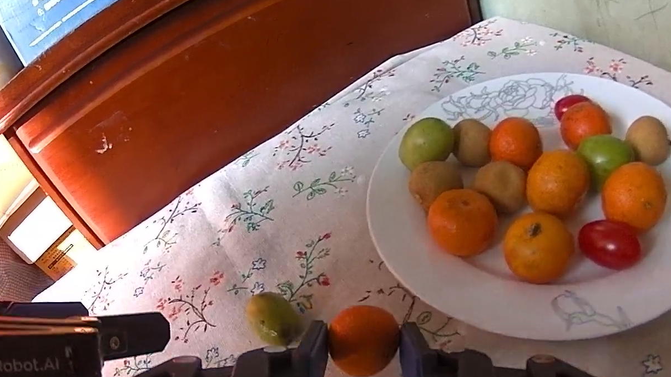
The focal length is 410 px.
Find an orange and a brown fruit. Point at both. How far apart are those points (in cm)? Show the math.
Orange: pixel (633, 193), depth ≈ 15.2 cm
Brown fruit: pixel (500, 180), depth ≈ 19.2 cm
Gap across the image ≈ 5.2 cm
Depth gap = 19.2 - 15.2 = 4.0 cm
Total distance = sqrt(gap across the image^2 + depth gap^2) = sqrt(5.2^2 + 4.0^2) = 6.6 cm
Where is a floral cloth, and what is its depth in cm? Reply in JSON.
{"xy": [278, 220], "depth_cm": 26.9}
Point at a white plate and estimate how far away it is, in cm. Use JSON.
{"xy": [593, 300], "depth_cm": 14.9}
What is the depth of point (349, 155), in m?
0.29
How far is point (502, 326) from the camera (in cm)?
15.4
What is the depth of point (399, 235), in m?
0.21
